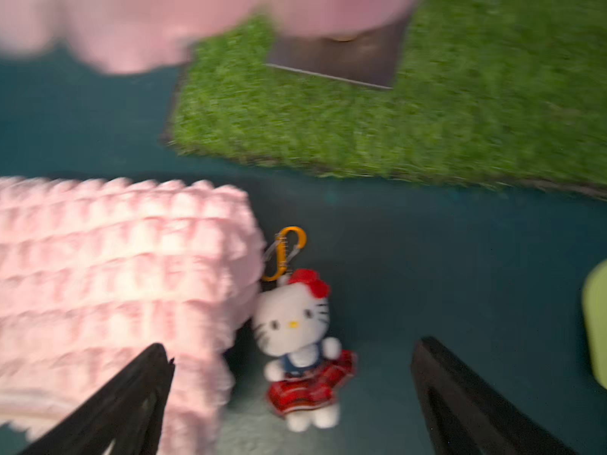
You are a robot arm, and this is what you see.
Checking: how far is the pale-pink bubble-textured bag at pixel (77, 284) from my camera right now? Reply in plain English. Roughly 17.0 cm from the viewpoint.
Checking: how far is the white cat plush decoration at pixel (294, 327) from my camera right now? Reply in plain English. Roughly 18.4 cm from the viewpoint.
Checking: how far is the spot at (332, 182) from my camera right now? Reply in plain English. Roughly 24.6 cm from the viewpoint.
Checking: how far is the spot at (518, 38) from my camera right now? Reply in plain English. Roughly 26.0 cm from the viewpoint.
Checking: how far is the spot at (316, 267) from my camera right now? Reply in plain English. Roughly 22.5 cm from the viewpoint.
